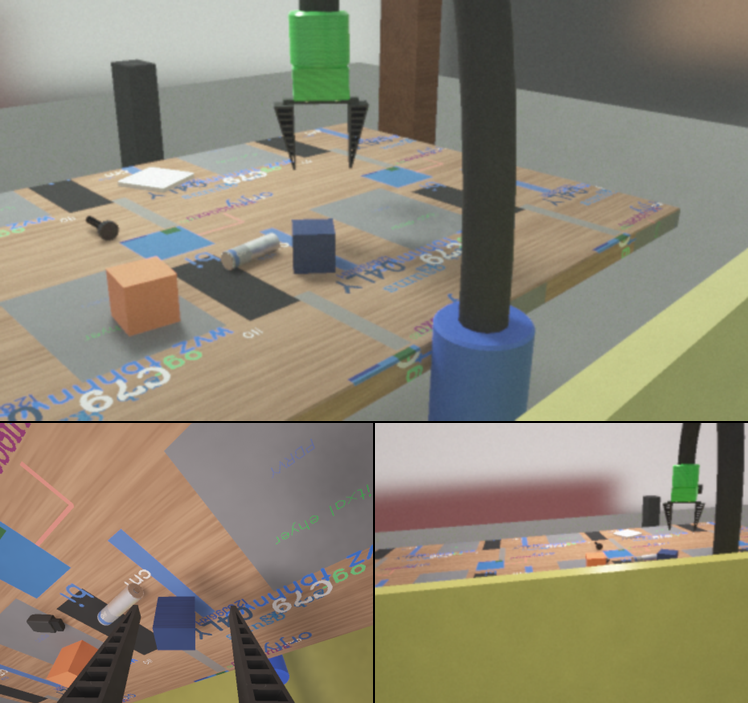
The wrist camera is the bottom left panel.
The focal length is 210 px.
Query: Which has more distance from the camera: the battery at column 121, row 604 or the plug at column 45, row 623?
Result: plug
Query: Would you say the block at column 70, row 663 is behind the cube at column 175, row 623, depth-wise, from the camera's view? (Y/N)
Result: Y
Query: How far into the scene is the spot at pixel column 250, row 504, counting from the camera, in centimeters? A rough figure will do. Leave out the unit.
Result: 18
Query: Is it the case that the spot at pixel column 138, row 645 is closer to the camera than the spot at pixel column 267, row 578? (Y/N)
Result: N
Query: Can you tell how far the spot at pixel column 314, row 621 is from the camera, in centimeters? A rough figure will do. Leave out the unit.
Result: 28
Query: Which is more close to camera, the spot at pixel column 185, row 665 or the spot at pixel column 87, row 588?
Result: spot at pixel column 87, row 588
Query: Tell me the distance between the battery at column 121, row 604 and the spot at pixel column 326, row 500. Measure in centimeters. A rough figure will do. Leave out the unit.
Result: 22
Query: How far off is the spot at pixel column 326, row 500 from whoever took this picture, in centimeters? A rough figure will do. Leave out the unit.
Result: 17
